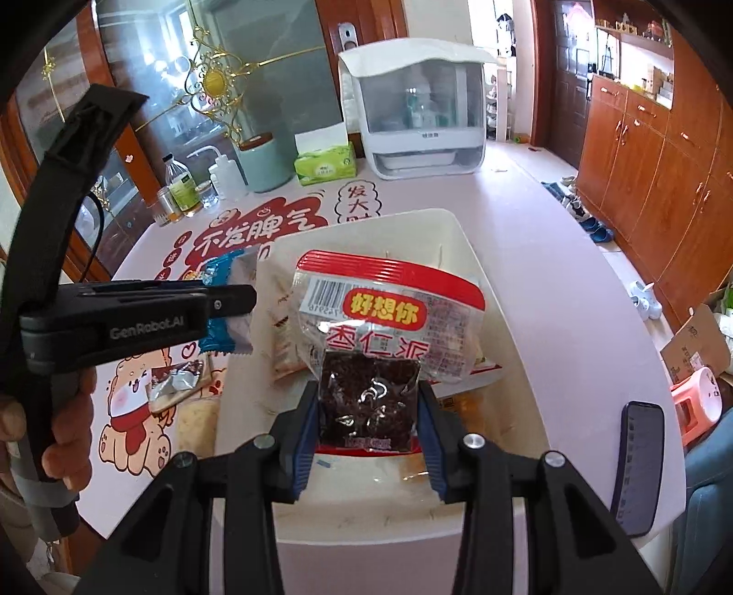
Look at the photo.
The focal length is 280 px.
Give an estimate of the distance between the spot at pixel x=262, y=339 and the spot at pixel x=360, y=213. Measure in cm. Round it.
around 30cm

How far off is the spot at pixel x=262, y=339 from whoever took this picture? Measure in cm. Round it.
around 29cm

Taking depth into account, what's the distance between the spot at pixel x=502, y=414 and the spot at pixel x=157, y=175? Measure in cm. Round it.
around 101cm

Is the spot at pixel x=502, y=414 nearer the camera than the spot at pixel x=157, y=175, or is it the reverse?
the spot at pixel x=502, y=414

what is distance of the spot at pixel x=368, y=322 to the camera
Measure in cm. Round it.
around 11cm

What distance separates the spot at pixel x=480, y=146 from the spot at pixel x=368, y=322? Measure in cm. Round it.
around 54cm

